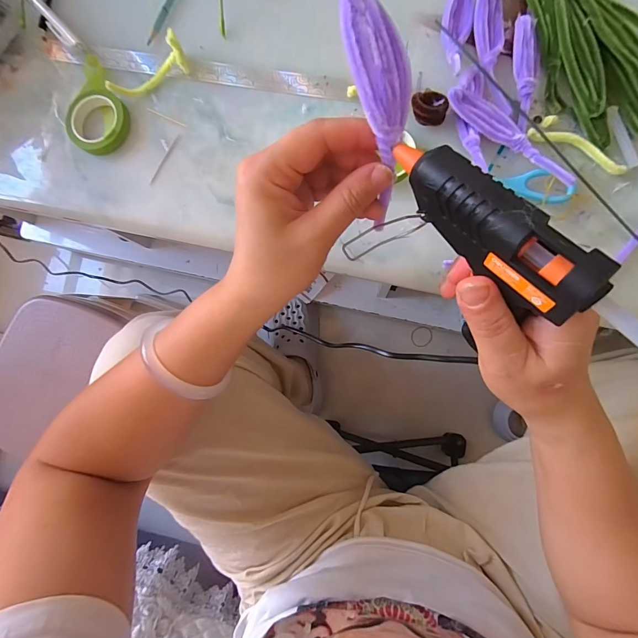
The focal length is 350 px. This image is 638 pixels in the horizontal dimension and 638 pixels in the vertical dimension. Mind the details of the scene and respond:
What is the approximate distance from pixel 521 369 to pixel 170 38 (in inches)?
16.40

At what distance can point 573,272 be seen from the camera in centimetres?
13.2

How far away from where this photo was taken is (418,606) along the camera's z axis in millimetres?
299

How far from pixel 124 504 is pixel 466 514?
14.82 inches

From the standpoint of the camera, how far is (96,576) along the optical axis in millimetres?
216

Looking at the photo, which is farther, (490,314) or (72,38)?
(72,38)

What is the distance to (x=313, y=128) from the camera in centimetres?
17.6

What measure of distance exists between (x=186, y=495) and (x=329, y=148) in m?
0.335

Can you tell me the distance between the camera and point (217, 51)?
0.359 meters

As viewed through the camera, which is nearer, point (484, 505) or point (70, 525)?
point (70, 525)

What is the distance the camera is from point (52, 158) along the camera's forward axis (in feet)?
1.221

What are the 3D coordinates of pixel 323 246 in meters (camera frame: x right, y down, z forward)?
(0.002, -0.041, 0.195)

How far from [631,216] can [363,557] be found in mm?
404

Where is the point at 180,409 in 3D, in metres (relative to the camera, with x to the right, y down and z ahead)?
(-0.110, 0.072, 0.277)

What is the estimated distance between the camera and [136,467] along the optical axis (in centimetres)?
26.6

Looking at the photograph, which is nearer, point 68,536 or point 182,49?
point 68,536

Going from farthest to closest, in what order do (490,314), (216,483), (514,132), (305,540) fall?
(305,540), (216,483), (514,132), (490,314)

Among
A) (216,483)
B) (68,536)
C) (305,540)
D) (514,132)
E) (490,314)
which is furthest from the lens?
(305,540)

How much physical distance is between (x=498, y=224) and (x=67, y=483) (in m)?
0.303

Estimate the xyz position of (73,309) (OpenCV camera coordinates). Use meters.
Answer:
(-0.370, -0.015, 0.524)

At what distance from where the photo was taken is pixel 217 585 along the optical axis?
1.809 feet

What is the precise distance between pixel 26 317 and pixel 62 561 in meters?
0.435

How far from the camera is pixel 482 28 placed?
1.044 ft
